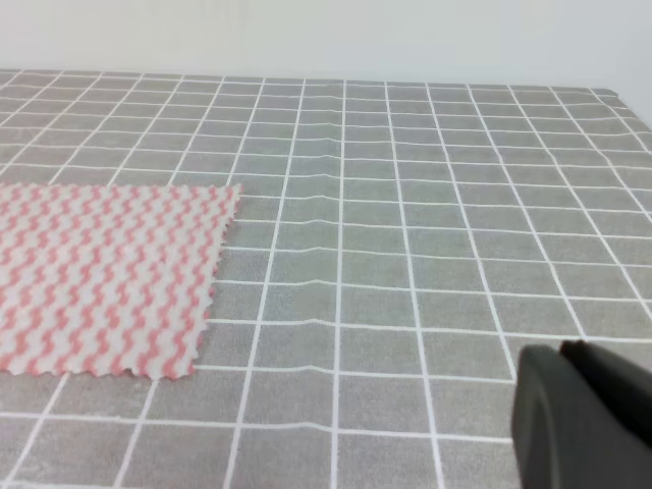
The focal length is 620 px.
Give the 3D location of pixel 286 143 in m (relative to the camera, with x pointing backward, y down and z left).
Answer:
(-0.592, -0.114, 0.027)

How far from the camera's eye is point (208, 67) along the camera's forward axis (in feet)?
2.460

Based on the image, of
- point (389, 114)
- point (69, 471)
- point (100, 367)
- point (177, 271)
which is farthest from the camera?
point (389, 114)

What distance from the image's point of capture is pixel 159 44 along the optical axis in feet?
2.422

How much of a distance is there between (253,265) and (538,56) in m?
0.483

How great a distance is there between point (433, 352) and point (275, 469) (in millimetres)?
117

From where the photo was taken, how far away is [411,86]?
2.415 ft

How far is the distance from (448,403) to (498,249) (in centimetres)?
16.2

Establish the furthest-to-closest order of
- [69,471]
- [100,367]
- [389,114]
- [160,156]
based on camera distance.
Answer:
1. [389,114]
2. [160,156]
3. [100,367]
4. [69,471]

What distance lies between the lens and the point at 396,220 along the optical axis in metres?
0.474

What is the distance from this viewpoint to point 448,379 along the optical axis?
334 millimetres

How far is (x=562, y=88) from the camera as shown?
74.2 cm

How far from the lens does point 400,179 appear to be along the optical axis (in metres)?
0.532

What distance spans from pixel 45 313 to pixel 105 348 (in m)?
0.054

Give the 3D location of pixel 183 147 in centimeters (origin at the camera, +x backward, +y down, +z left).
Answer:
(-57.8, -10.7, 12.2)

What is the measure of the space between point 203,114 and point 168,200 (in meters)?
0.186

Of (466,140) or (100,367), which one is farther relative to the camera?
(466,140)

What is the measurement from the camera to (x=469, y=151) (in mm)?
585

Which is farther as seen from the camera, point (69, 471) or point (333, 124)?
point (333, 124)

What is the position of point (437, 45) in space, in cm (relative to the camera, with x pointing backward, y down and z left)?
(-71.6, -24.9, -14.1)

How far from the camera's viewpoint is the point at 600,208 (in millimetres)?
497

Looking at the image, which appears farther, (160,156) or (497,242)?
(160,156)

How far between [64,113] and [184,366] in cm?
41.4
